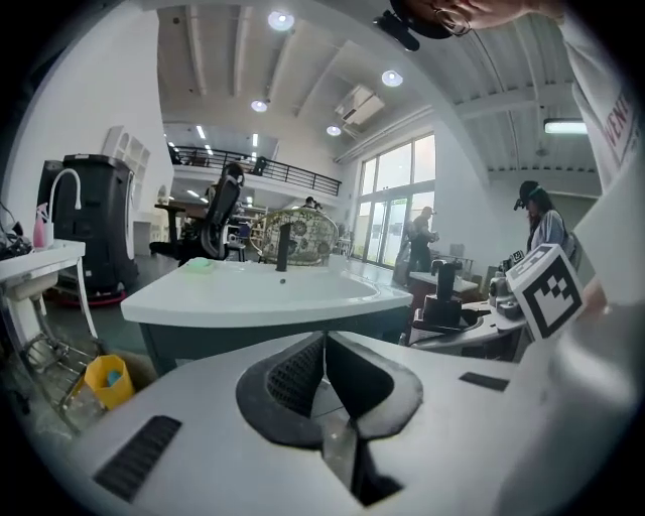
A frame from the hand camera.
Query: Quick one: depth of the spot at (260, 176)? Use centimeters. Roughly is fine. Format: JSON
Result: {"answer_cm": 517}
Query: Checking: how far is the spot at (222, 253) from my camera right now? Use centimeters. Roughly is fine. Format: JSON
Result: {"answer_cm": 109}
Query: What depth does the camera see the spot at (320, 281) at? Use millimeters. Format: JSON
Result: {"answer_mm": 526}
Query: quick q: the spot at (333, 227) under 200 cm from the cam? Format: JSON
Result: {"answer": true}
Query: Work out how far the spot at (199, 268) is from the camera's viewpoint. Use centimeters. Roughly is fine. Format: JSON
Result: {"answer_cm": 39}
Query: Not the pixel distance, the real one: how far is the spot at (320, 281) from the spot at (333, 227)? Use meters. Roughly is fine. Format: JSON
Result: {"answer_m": 0.39}
